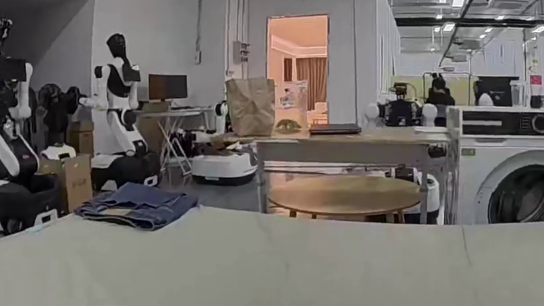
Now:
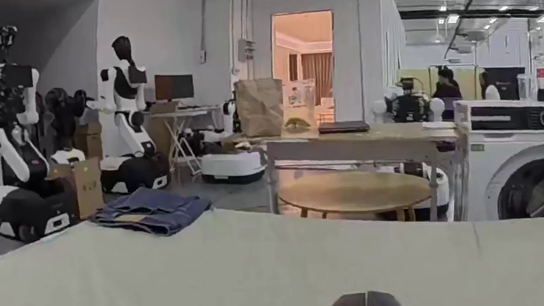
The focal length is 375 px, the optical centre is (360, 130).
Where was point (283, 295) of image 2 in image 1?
[266, 291]
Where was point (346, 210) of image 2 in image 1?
[335, 212]
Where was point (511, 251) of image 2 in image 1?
[500, 255]
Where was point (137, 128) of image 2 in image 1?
[129, 126]
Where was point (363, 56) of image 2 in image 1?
[358, 61]
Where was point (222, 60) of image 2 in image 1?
[217, 61]
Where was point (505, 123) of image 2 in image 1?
[497, 128]
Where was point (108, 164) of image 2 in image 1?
[99, 162]
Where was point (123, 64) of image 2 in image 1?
[117, 62]
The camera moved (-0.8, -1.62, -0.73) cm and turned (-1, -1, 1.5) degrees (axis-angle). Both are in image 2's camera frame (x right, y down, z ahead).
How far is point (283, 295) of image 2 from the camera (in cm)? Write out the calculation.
In image 1: (266, 291)
Lens distortion: too large to triangulate
Depth: about 55.5 cm
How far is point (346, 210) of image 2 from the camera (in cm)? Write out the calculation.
In image 1: (335, 212)
Lens distortion: small
With the camera's turn undone = (335, 212) rotated by (1, 1, -1.5) degrees = (344, 206)
Parallax in y = 206 - 210 = -4 px, too small to triangulate
Depth: about 151.0 cm
